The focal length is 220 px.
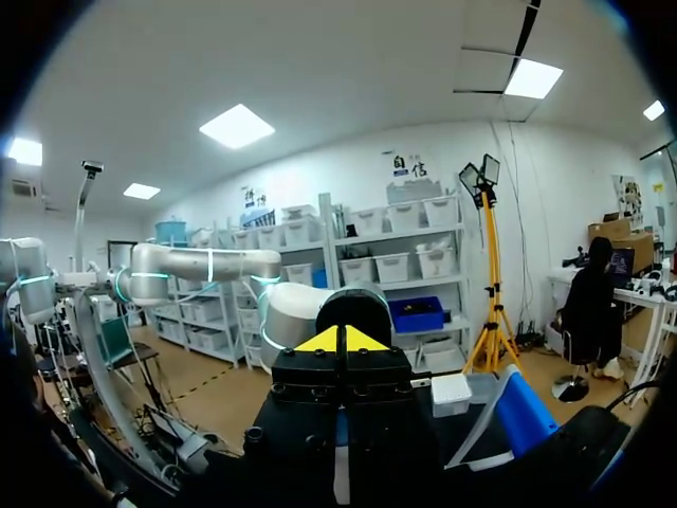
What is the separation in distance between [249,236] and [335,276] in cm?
105.3

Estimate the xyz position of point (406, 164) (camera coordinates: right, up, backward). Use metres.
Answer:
(0.698, 0.905, -2.268)

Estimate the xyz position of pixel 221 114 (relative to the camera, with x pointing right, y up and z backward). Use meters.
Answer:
(-1.121, 1.221, -1.574)

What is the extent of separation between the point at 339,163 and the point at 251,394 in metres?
2.65

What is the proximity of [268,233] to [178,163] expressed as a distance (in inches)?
69.00

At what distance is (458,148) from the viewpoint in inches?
82.56

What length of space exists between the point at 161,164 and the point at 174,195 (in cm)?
125.8

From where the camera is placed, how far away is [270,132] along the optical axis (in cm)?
213.7

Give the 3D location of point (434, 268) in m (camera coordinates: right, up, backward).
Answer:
(0.729, -0.169, -1.680)

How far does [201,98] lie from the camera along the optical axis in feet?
4.30

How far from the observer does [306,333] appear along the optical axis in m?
0.34

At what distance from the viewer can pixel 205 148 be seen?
212.5cm

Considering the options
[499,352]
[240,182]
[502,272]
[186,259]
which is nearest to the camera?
[186,259]

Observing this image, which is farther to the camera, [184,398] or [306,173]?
[306,173]

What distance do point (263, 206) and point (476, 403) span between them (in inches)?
114.02

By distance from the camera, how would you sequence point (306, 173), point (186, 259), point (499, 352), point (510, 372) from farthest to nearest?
point (306, 173)
point (499, 352)
point (186, 259)
point (510, 372)

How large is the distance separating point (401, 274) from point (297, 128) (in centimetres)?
183.9

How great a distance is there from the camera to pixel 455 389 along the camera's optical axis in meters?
0.46

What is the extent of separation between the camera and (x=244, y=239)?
2.24m

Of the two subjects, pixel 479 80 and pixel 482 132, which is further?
pixel 482 132

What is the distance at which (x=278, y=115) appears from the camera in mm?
1873

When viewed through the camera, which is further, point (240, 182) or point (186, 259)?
point (240, 182)

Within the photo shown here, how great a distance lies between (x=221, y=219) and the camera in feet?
9.81
